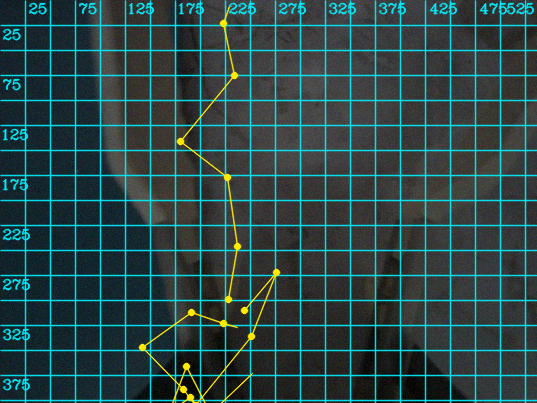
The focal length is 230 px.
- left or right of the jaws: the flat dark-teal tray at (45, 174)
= left
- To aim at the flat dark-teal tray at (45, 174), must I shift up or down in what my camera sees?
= up
